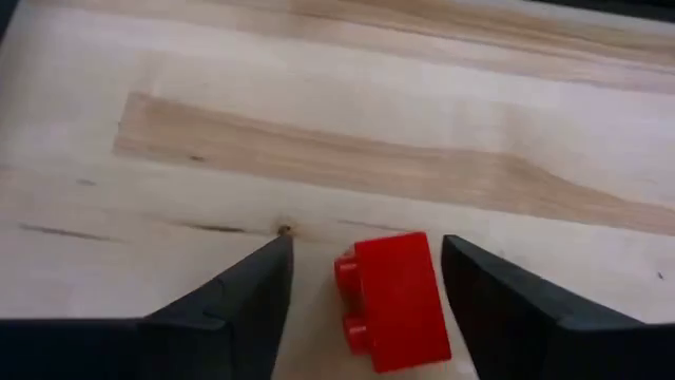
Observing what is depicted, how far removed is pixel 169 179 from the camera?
12.2 cm

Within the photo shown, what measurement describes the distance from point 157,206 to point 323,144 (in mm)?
63

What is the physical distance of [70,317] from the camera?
11.1cm

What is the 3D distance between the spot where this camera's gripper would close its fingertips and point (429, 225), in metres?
0.028

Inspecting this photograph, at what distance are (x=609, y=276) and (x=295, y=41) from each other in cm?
15.0

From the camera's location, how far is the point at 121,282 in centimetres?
11.3

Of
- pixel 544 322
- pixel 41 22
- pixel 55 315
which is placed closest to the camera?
pixel 544 322

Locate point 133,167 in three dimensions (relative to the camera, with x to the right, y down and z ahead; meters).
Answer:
(-0.074, -0.009, 0.122)

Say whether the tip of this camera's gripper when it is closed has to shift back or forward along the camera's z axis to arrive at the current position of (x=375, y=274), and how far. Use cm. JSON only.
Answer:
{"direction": "back", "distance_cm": 2.1}

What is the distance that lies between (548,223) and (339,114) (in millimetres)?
90

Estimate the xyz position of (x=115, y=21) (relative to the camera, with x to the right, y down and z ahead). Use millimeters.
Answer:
(-90, -69, 136)

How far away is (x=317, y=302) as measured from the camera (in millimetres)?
116

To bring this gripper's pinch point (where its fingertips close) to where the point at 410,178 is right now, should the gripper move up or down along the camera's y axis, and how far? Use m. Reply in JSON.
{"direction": "up", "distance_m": 0.024}

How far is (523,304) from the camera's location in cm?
6.6

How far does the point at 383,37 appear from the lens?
0.143 metres

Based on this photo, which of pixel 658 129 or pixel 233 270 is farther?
pixel 658 129

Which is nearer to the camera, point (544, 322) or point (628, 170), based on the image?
point (544, 322)

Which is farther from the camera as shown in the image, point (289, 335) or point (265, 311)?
point (289, 335)

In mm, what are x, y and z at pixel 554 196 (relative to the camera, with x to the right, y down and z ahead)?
(83, 1, 131)

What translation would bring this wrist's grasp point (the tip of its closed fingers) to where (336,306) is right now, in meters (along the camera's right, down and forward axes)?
(-0.011, 0.019, 0.006)

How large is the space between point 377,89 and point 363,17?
0.034 metres

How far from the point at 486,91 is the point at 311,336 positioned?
4.59 inches

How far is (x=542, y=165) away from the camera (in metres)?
0.134

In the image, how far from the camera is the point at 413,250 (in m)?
0.091

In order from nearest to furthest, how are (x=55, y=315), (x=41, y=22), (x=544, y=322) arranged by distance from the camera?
(x=544, y=322), (x=55, y=315), (x=41, y=22)

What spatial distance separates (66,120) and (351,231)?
11.2 cm

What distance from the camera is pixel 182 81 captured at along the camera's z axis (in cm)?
13.2
